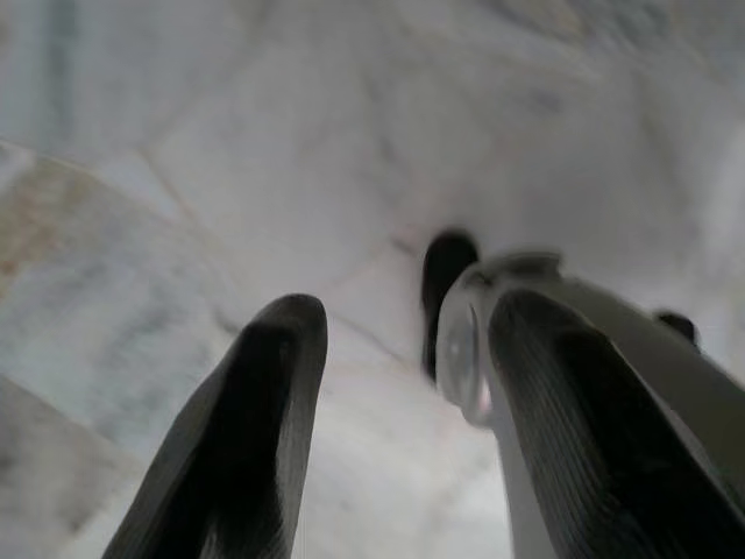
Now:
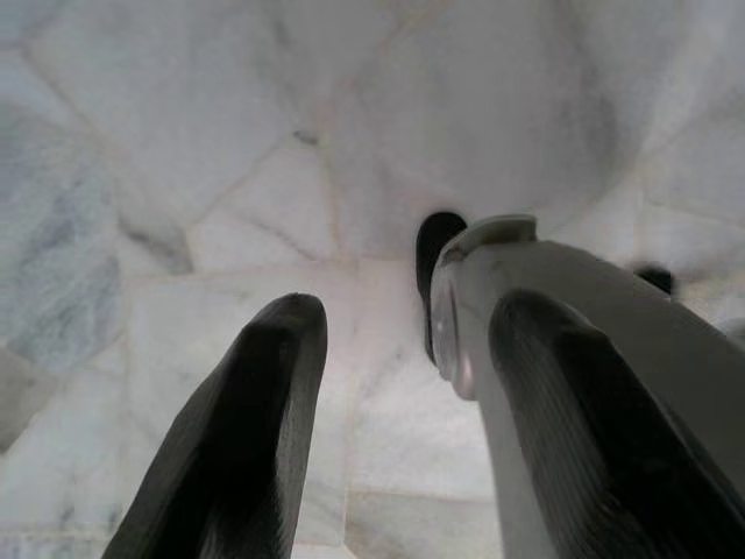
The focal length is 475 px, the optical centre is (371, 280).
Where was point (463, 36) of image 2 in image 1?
[560, 159]
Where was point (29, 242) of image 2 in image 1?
[124, 326]
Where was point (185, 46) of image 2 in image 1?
[293, 153]
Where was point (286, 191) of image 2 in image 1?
[380, 294]
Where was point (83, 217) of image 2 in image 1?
[179, 306]
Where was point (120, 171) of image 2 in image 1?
[219, 265]
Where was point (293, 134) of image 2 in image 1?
[391, 241]
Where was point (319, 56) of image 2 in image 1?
[420, 170]
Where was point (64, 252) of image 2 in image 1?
[157, 338]
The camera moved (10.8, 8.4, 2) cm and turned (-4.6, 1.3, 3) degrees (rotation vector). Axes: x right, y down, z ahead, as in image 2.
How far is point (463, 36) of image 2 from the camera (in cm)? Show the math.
Same point in image 1: (560, 159)
Lens distortion: small
With the camera's turn undone = (560, 159) rotated by (4.6, -1.3, -3) degrees = (544, 109)
Shift in x = 544 − 463 = 81 px
Pixels from centre = 544 − 371 = 173 px
Depth = (focal length × move right − pixels from centre × move ahead) / shift = (475 × 10.8 − 173 × 2) / 81 = (5130 − 346) / 81 = 4784 / 81 = 59.1 cm
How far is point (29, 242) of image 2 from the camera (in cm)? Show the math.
Same point in image 1: (124, 326)
Lens distortion: small
With the camera's turn undone = (124, 326) rotated by (4.6, -1.3, -3) degrees = (113, 301)
Shift in x = 113 − 29 = 84 px
Pixels from centre = 113 − 371 = -258 px
Depth = (focal length × move right − pixels from centre × move ahead) / shift = (475 × 10.8 − (-258) × 2) / 84 = (5130 − (-516)) / 84 = 5646 / 84 = 67.2 cm
